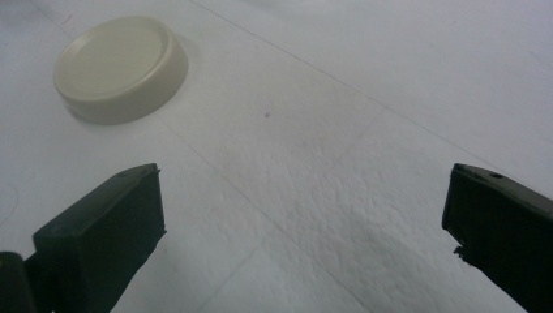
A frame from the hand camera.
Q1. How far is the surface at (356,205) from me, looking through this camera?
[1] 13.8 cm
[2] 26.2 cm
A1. 1

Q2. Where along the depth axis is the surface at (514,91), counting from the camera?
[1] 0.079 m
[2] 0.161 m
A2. 2

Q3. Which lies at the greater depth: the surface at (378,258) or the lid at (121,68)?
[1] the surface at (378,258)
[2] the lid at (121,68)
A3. 2

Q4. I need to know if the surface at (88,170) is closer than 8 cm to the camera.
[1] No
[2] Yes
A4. 1

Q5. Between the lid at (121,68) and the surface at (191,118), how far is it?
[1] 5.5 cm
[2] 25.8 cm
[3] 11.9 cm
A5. 1

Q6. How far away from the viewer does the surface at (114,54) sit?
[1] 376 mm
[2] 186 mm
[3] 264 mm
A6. 2

